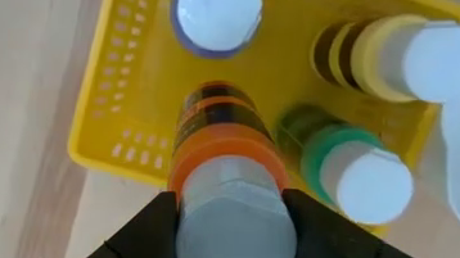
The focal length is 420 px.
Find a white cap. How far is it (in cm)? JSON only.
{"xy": [365, 175], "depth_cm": 14.5}
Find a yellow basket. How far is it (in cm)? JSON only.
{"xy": [145, 72], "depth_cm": 23.4}
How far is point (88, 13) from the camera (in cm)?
22.9
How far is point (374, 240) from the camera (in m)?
0.08
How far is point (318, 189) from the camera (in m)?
0.17
